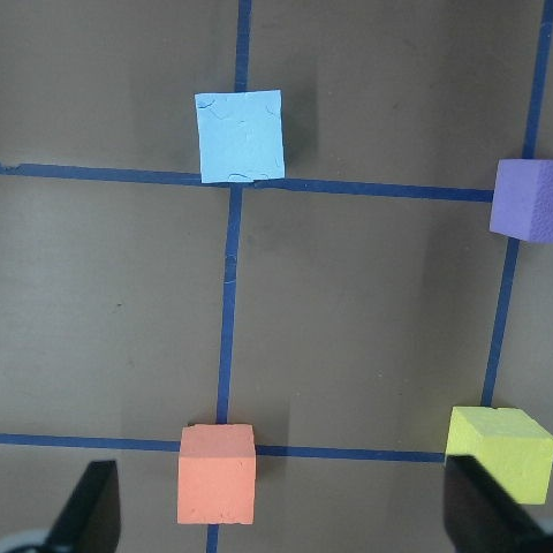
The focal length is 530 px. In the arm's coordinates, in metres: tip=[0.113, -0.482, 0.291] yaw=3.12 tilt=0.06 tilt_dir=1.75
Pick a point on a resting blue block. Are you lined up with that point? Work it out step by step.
Resting blue block: at (240, 126)
Spot straight below the gripper: (249, 290)
Error right in the picture ~ -0.007 m
Error up in the picture ~ 0.129 m
Picture right, in the arm's axes = (cos(yaw), sin(yaw)) = (cos(3.12), sin(3.12)) = (-1.000, 0.022)
Picture up, in the arm's axes = (-sin(yaw), cos(yaw)) = (-0.022, -1.000)
Move = error right * picture right + error up * picture up = -0.007 * (-1.000, 0.022) + 0.129 * (-0.022, -1.000) = (0.004, -0.129) m
New position = tip + move = (0.113, -0.482) + (0.004, -0.129) = (0.117, -0.611) m
Length of the move = sqrt(0.004**2 + (-0.129)**2) = 0.129 m
Lined up (within 0.02 m)? 0.129 >= 0.02, so no
